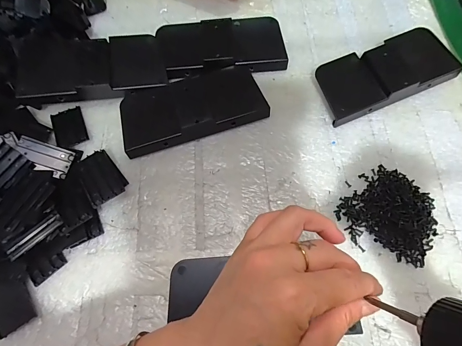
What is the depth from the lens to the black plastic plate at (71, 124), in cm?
34.9
